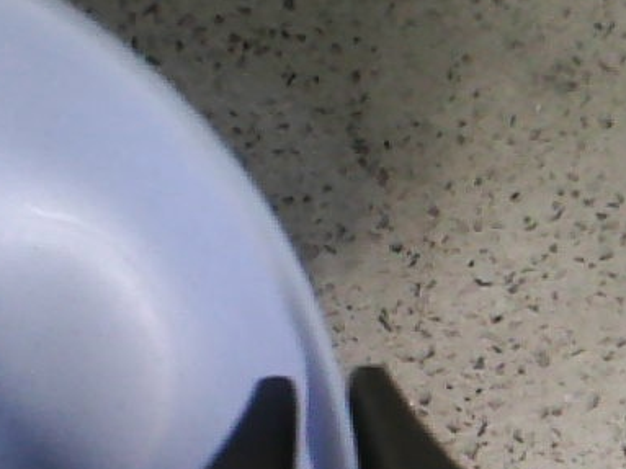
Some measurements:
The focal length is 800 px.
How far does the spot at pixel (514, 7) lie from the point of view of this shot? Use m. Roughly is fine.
0.15 metres
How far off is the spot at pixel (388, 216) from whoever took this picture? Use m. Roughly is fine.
0.16 metres
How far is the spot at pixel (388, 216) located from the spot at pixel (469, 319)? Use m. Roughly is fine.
0.03 metres
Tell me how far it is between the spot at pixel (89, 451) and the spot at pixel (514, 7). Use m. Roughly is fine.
0.12 metres
